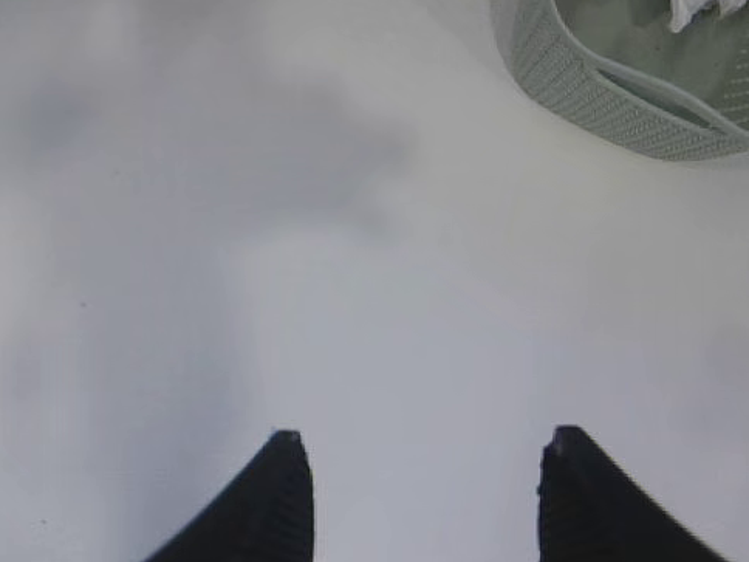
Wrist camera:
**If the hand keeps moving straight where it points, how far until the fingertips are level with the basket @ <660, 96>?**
About 25.5cm, forward only.

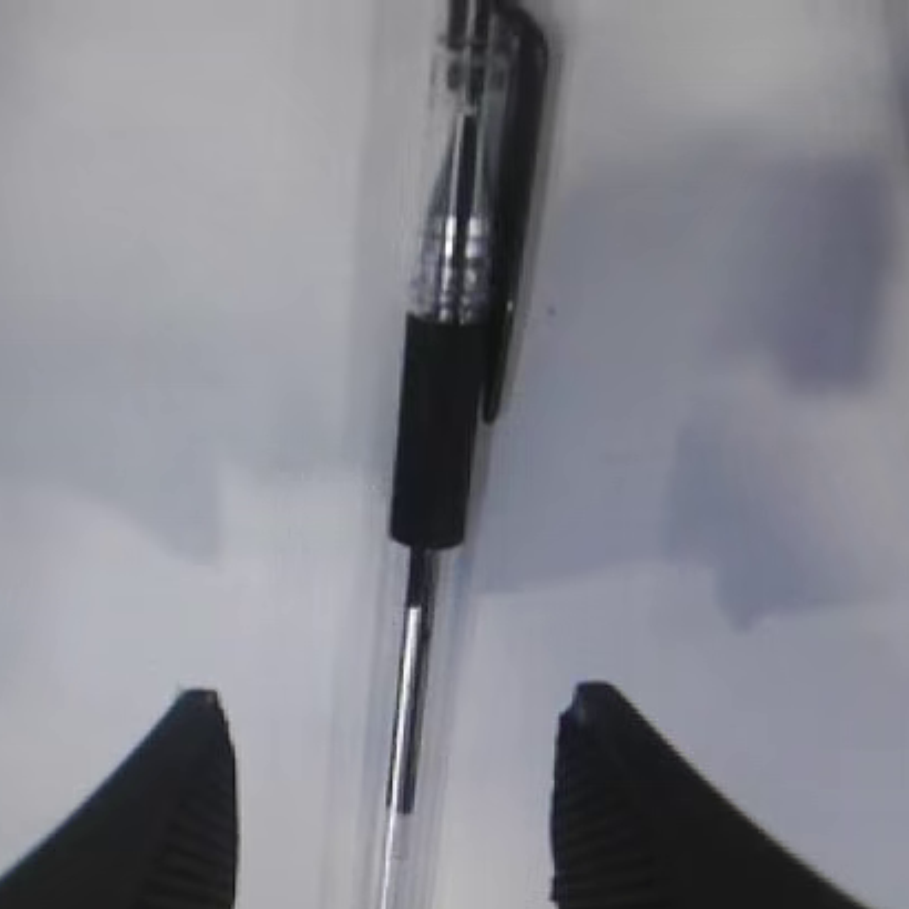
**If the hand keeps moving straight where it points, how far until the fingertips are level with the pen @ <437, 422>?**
About 2.8cm, forward only.

